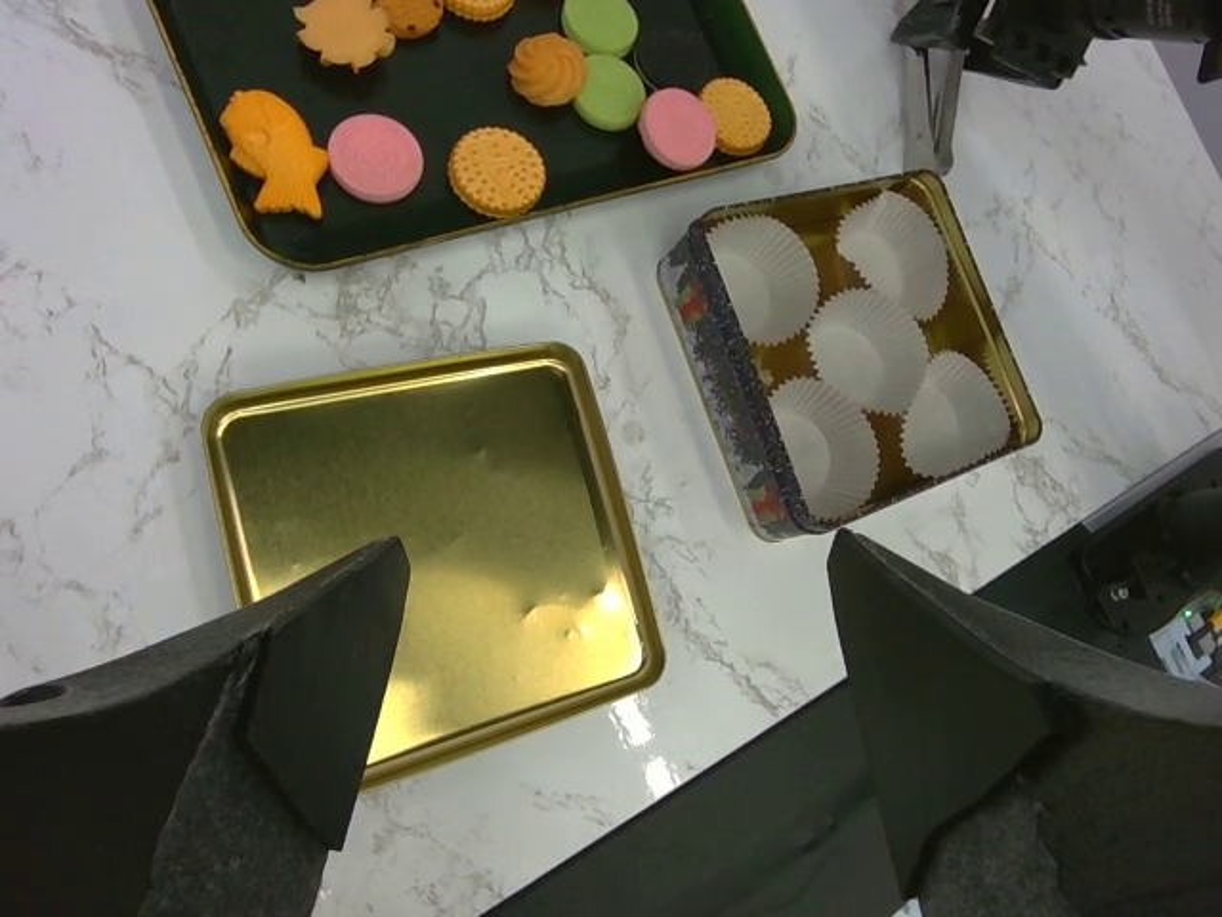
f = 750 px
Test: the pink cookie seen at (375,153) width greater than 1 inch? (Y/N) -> Y.
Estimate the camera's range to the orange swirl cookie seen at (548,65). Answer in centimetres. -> Along the camera's viewing axis, the orange swirl cookie seen at (548,65) is 39.4 centimetres out.
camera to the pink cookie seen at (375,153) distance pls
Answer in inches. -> From the viewpoint of this photo, the pink cookie seen at (375,153) is 14.2 inches away.
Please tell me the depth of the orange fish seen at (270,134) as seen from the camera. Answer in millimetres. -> The orange fish seen at (270,134) has a depth from the camera of 338 millimetres.
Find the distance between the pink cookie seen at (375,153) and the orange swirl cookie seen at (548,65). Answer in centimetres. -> The direct distance between the pink cookie seen at (375,153) and the orange swirl cookie seen at (548,65) works out to 10.6 centimetres.
